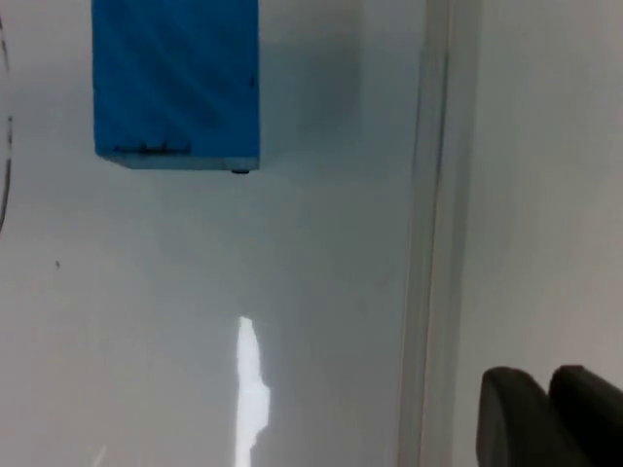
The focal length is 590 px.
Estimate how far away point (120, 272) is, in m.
0.23
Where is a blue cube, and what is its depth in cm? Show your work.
Location: (177, 82)
Edge pixels: (93, 86), (258, 86)
Apparent span = 258 − 93 = 165 px
True span ≈ 5.0 cm
Depth = focal length × true span / apparent span = 590 × 5.0 / 165 = 17.9 cm
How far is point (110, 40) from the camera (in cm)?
18.4
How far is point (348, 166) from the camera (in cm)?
23.9
